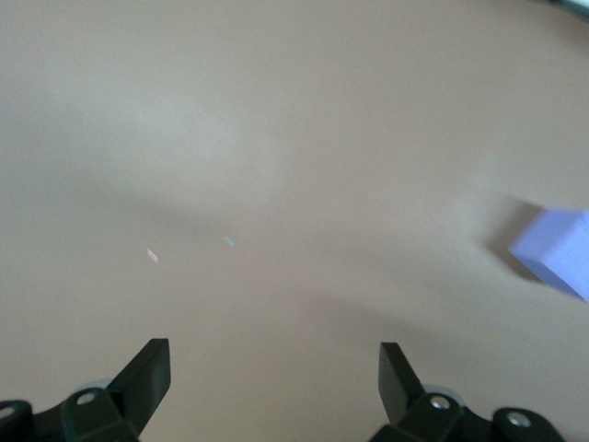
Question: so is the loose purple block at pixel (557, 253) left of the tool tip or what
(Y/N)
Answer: N

